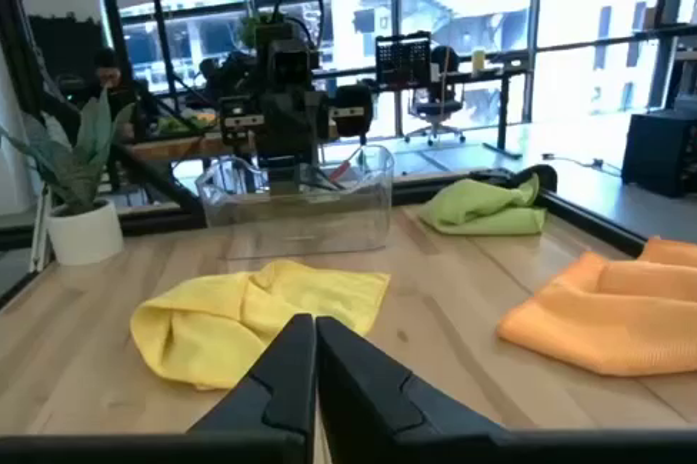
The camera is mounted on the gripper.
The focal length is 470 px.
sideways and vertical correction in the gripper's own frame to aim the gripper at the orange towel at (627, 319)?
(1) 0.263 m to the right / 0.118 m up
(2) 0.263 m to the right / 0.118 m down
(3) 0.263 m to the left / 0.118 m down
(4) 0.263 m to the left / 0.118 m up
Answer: 2
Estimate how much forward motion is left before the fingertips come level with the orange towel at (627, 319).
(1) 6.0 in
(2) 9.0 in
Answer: 2
